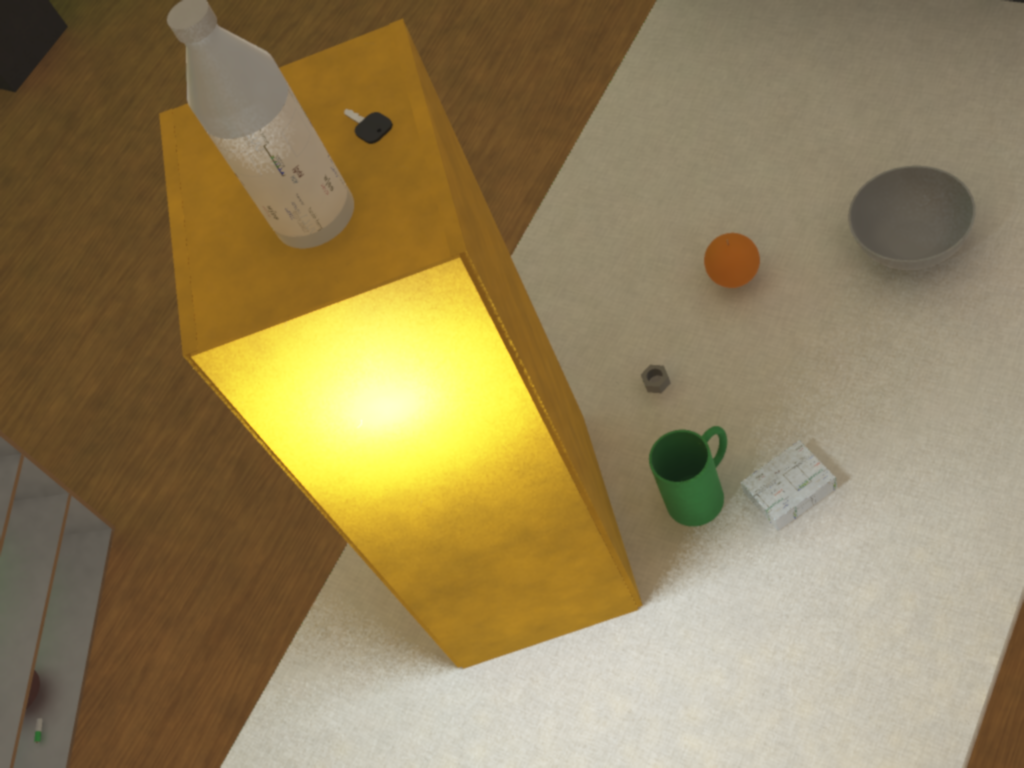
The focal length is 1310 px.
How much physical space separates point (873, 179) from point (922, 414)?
32.9 cm

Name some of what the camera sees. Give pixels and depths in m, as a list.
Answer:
- nut [652,373]: 1.703 m
- bowl [912,217]: 1.723 m

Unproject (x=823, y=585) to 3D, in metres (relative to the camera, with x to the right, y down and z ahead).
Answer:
(0.355, 0.230, 1.498)

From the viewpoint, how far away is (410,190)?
1.03 m

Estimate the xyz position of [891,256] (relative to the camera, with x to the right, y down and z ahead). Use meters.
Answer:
(0.491, -0.165, 1.699)

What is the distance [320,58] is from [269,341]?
0.942ft

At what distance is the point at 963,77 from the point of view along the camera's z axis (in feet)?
6.00

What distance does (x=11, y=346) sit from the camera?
3024mm

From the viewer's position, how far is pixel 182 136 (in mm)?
1144

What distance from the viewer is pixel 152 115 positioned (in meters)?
3.32

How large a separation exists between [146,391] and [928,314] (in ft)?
5.82

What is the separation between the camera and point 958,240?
1.66 metres

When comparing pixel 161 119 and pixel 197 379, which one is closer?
pixel 161 119

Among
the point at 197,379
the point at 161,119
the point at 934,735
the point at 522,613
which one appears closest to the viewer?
the point at 161,119

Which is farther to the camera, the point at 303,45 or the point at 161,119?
the point at 303,45

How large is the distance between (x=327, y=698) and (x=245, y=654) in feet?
2.90

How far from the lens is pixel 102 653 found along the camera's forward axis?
8.247ft

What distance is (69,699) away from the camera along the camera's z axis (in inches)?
97.16
